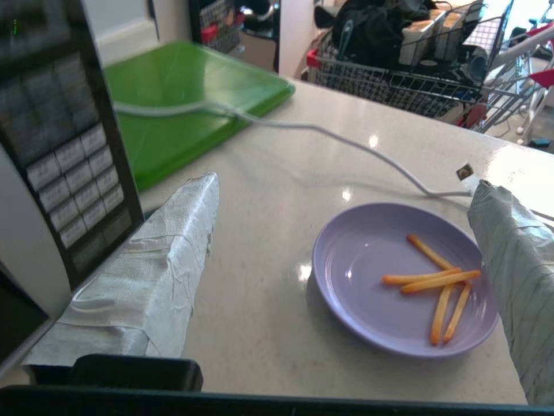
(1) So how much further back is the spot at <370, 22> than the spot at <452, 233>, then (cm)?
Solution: 65.2 centimetres
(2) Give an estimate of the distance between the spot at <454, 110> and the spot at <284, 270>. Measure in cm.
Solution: 96.1 centimetres
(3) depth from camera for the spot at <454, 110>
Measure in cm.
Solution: 111.1 centimetres
